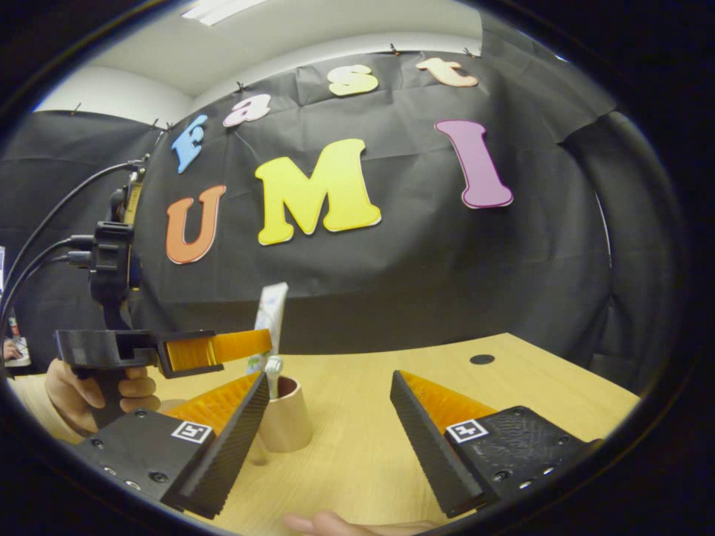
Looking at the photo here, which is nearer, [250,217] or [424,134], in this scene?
[424,134]

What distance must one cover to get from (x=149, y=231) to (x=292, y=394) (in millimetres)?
1050

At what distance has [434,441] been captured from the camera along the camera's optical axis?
2.54 inches

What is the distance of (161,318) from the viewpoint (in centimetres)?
68.3

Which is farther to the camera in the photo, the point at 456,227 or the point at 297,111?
the point at 297,111

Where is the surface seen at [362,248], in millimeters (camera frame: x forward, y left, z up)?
(564, -12, 53)

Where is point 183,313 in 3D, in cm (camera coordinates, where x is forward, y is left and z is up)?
(65.5, 59.9, -18.0)

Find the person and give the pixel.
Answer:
[326,522]

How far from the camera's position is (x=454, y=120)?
51.7 centimetres

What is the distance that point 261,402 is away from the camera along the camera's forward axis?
0.360 feet

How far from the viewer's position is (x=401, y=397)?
11.6 centimetres

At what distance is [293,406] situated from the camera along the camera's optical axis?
202 millimetres

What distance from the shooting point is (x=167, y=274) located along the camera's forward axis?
0.697 m

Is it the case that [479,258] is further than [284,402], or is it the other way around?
[479,258]

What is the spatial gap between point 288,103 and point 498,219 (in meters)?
0.883

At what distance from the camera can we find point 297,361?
0.533 metres

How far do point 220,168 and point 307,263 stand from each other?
0.584m

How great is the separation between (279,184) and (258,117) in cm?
44.8
